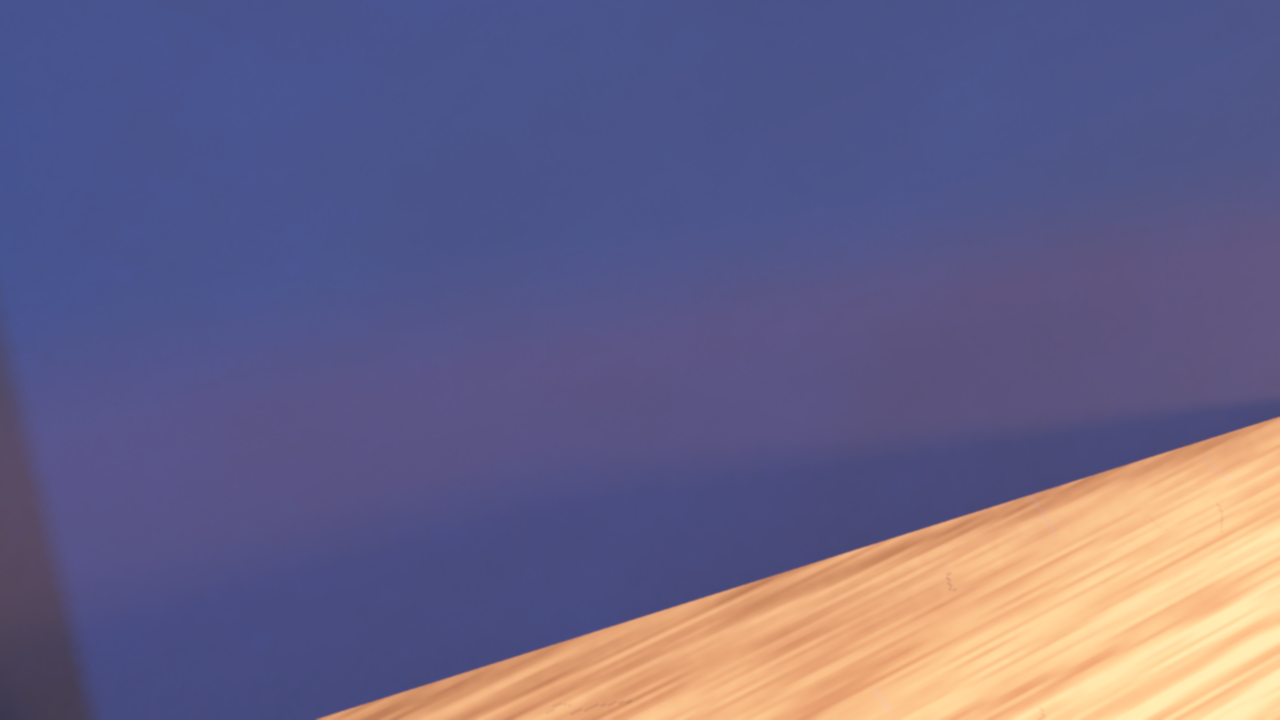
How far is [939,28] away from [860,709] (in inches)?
5.65

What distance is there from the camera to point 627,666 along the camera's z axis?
1.456 feet

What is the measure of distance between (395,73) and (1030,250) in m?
0.149

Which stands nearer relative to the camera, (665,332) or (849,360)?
(665,332)

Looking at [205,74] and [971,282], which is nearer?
[205,74]

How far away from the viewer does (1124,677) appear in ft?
1.462

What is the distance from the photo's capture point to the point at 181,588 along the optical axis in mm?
391

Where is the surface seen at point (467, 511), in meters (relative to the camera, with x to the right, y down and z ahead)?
(-0.033, 0.029, 0.409)

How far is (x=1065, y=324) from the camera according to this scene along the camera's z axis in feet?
1.464

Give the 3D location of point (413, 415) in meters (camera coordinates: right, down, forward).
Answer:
(-0.041, 0.010, 0.386)

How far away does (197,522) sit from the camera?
0.381 metres

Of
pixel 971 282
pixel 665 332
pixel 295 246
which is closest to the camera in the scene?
pixel 295 246

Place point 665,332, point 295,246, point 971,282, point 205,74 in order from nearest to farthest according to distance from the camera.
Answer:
point 205,74, point 295,246, point 665,332, point 971,282

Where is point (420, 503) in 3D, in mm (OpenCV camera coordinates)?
(-41, 27, 402)

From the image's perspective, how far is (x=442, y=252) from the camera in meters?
0.363

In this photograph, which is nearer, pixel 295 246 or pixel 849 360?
pixel 295 246

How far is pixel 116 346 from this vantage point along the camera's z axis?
34.7 centimetres

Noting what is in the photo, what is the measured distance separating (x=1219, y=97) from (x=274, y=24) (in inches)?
7.65

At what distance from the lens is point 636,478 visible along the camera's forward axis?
0.423 metres

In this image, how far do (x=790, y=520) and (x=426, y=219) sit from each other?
130mm

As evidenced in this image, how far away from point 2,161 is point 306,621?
12.7 cm

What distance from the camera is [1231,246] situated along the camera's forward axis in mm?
452
